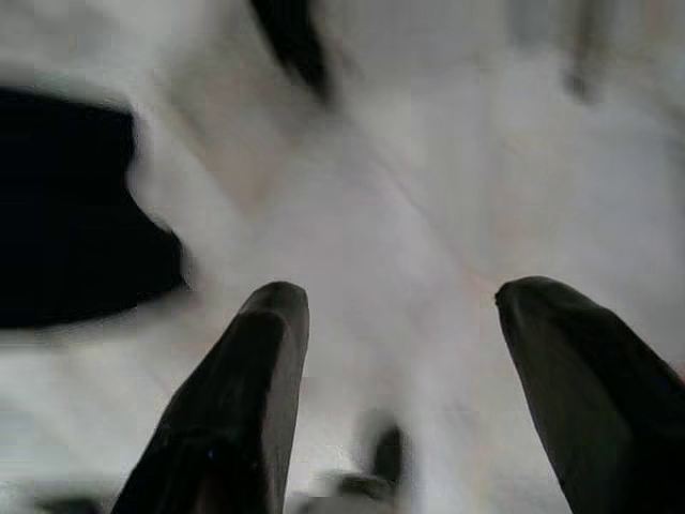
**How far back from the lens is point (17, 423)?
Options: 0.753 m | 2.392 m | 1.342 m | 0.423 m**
0.753 m

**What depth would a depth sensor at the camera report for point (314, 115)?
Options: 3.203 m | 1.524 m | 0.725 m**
0.725 m

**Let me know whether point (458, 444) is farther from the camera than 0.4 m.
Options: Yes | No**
Yes

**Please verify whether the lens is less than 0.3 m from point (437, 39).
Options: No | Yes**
No

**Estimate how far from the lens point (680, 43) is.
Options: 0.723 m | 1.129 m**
0.723 m

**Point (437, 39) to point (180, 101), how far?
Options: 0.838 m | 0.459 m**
0.459 m

